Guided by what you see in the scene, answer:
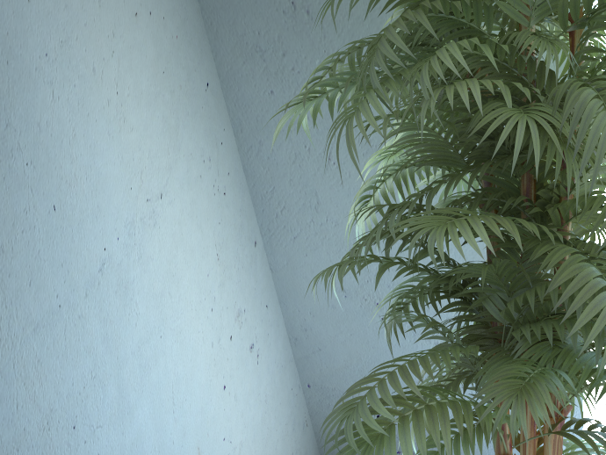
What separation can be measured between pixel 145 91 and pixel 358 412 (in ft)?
4.21

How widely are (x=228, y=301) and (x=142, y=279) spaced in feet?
1.74

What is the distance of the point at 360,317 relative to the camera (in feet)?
9.60

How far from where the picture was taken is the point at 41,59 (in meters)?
1.75

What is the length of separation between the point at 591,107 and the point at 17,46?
1.20m

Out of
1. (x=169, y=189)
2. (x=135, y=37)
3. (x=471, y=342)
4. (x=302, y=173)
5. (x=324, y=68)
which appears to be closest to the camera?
(x=471, y=342)

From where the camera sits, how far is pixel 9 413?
64.7 inches

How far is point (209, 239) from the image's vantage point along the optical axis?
2.48 meters

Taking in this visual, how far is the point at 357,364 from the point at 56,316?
153 cm

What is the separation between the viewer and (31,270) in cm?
171

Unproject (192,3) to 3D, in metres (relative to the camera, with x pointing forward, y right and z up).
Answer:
(2.39, -0.33, 0.67)

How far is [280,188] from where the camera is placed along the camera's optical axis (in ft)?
8.89

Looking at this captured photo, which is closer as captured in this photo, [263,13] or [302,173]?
[263,13]

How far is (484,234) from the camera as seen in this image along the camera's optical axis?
1113 mm

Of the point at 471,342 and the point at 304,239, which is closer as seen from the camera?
the point at 471,342

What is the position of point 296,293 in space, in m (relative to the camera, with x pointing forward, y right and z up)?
(2.96, -0.02, -0.25)

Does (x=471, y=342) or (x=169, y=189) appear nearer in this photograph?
(x=471, y=342)

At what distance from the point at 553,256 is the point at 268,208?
169 centimetres

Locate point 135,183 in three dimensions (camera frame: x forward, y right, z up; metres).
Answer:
(2.09, -0.45, 0.12)

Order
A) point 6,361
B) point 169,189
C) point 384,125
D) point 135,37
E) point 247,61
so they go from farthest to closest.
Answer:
1. point 247,61
2. point 169,189
3. point 135,37
4. point 6,361
5. point 384,125

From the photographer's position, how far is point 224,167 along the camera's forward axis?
2.58 m

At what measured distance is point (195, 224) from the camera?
7.86ft

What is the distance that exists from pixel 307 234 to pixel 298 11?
80 cm
